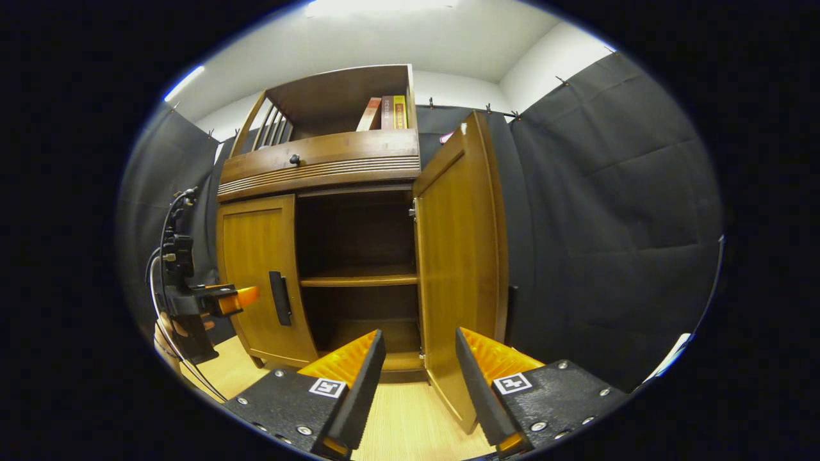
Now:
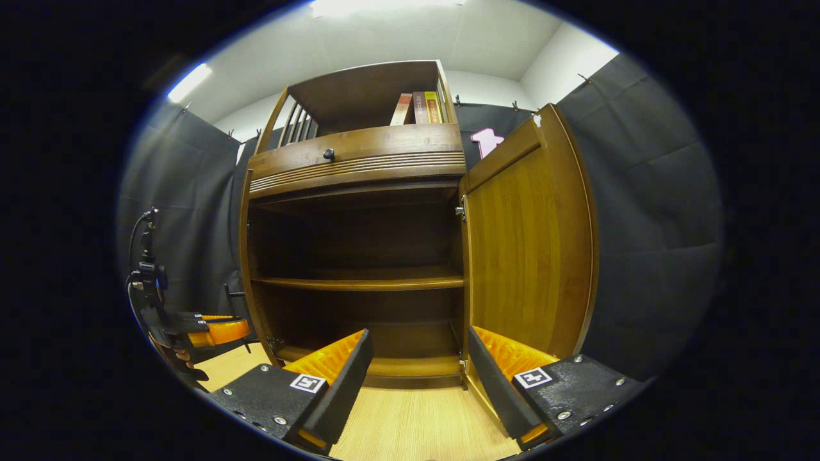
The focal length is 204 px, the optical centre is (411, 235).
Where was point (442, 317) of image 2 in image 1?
[407, 313]
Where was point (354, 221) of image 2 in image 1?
[323, 221]
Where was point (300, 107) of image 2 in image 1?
[276, 110]
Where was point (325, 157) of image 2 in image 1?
[292, 162]
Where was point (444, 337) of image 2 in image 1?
[408, 332]
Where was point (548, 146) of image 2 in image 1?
[469, 153]
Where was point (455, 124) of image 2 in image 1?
[414, 130]
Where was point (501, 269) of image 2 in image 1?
[441, 267]
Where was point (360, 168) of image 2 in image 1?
[324, 172]
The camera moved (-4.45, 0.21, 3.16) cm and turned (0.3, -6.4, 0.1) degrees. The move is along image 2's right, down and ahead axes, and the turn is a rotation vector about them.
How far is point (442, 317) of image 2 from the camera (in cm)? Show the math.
Same point in image 1: (407, 313)
Lens distortion: too large to triangulate
Depth by eye ≈ 75.5 cm
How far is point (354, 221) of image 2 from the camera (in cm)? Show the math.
Same point in image 1: (323, 221)
Lens distortion: small
With the camera's turn undone = (323, 221) rotated by (-0.3, 6.4, -0.1) degrees = (349, 223)
Shift in x = 349 − 354 = -5 px, too small to triangulate
Depth by eye ≈ 79.1 cm
